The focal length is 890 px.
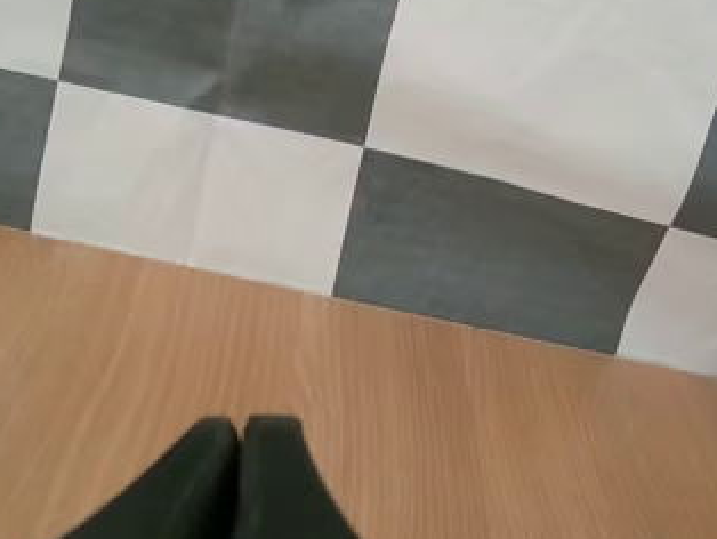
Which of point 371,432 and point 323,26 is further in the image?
point 323,26

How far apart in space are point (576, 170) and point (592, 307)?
7.7cm

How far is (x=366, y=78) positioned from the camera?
1.402ft

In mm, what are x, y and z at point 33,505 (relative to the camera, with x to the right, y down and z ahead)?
(-111, 80, 304)

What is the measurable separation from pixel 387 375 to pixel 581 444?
93 mm

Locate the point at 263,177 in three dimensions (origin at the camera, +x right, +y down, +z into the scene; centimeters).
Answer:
(-4.8, -4.7, 44.8)

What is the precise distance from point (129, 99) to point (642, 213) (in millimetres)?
262

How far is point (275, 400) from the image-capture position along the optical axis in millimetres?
383

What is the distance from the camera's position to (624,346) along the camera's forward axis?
0.48 metres

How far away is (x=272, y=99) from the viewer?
0.43 metres

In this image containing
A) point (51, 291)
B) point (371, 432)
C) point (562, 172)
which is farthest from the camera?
point (562, 172)

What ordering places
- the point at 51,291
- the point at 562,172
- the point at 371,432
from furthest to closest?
1. the point at 562,172
2. the point at 51,291
3. the point at 371,432

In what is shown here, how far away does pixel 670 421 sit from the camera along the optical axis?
17.29 inches

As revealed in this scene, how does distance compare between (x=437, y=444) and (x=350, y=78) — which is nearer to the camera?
(x=437, y=444)

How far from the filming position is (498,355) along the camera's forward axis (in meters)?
0.46

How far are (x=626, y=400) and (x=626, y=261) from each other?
0.07 m

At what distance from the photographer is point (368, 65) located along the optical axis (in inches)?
16.72

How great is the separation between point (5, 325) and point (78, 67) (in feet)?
0.44

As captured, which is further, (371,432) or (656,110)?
(656,110)

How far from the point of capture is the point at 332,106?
43.5cm

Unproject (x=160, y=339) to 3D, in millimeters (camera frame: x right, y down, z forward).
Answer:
(-89, 31, 399)

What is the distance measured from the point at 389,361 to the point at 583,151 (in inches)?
5.47

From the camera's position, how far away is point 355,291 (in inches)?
18.38
